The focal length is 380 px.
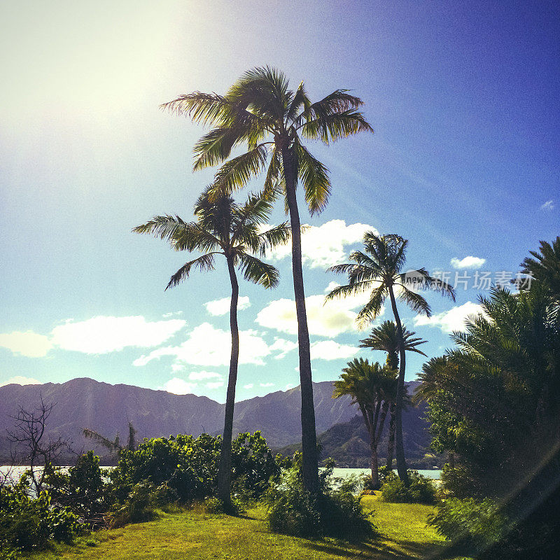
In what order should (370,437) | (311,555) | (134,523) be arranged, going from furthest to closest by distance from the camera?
(370,437) → (134,523) → (311,555)

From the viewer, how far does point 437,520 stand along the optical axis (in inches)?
364

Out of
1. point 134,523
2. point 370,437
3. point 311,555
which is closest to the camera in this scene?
point 311,555

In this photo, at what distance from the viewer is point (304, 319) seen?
1262cm

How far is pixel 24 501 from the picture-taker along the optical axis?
28.4ft

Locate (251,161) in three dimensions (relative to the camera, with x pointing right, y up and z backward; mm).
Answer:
(-1097, 4592, -14859)

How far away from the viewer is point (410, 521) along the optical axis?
12.9m

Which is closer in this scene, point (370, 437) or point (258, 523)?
point (258, 523)

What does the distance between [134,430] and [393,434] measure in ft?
67.0

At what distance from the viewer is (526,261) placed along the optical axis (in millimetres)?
22609

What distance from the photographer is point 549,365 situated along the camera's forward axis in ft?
27.5

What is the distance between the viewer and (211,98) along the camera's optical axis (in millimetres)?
13945

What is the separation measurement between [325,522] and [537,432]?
563 centimetres

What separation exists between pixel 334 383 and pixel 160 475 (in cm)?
1411

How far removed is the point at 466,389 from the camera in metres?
9.19

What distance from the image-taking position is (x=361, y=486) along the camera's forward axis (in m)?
12.1

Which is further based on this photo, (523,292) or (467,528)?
(523,292)

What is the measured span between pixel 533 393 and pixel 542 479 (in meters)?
1.72

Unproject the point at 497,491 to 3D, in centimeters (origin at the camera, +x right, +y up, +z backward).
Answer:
(474, -460, -837)

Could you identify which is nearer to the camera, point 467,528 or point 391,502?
point 467,528

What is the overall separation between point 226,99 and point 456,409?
12.5m

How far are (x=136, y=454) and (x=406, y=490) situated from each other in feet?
44.2

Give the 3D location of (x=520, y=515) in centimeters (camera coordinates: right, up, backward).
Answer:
(482, -472, -769)
